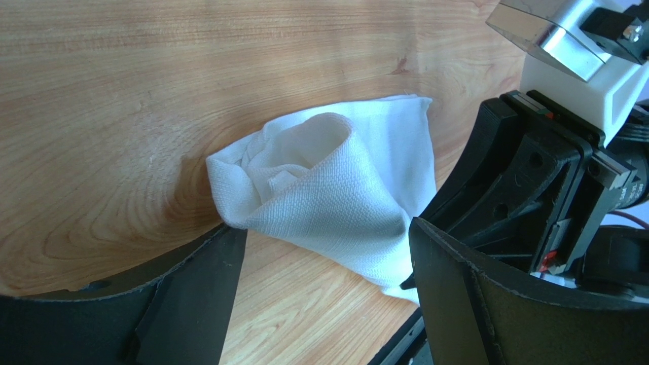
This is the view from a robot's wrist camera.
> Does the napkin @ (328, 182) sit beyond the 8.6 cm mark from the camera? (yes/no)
Yes
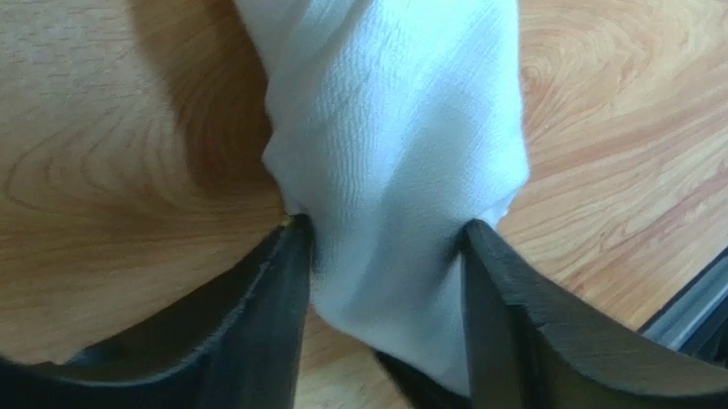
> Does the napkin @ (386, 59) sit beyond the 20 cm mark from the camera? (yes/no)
No
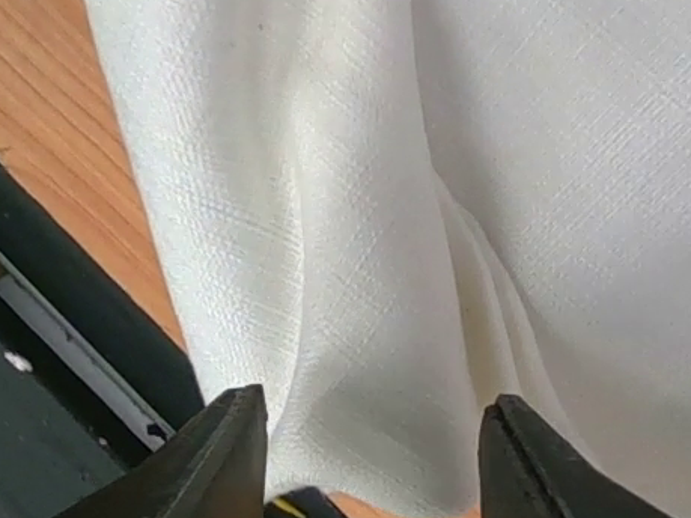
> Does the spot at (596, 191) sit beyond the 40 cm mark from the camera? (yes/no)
No
